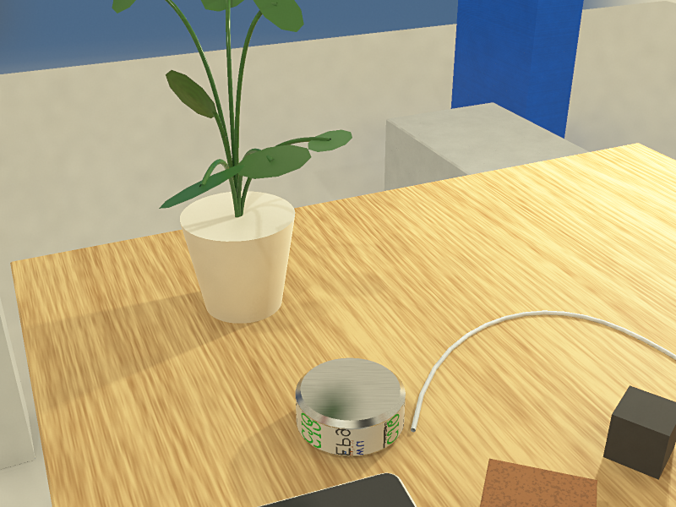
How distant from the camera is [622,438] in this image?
23.00 inches

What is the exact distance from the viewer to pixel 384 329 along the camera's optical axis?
75.0 centimetres

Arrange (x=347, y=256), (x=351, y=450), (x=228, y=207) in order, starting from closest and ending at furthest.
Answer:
(x=351, y=450) < (x=228, y=207) < (x=347, y=256)

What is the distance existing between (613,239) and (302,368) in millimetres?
418

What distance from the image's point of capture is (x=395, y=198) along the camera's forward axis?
100.7 cm

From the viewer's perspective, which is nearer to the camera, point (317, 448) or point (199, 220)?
point (317, 448)

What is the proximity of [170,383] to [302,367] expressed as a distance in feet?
0.373

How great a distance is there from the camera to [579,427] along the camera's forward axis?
62.9 centimetres

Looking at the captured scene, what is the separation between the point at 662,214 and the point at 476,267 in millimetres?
275

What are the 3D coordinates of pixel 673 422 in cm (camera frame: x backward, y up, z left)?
(-57.3, -12.0, -24.0)

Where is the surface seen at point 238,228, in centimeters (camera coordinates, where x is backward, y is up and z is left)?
(-72.2, 2.2, 8.9)

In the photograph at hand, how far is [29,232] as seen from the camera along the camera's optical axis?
2.753 metres

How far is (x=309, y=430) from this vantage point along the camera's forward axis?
0.601 metres

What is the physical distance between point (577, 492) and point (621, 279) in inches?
14.27

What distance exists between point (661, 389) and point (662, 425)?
0.108 meters

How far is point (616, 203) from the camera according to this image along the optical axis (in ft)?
3.254

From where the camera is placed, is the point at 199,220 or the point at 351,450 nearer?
the point at 351,450

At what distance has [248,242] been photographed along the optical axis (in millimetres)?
703

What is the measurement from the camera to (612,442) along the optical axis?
1.938 feet

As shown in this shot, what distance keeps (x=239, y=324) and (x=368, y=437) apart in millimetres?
215

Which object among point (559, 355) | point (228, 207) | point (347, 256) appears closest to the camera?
point (559, 355)

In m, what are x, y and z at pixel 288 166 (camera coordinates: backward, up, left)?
(-0.602, 0.065, 0.037)

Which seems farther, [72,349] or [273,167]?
[72,349]
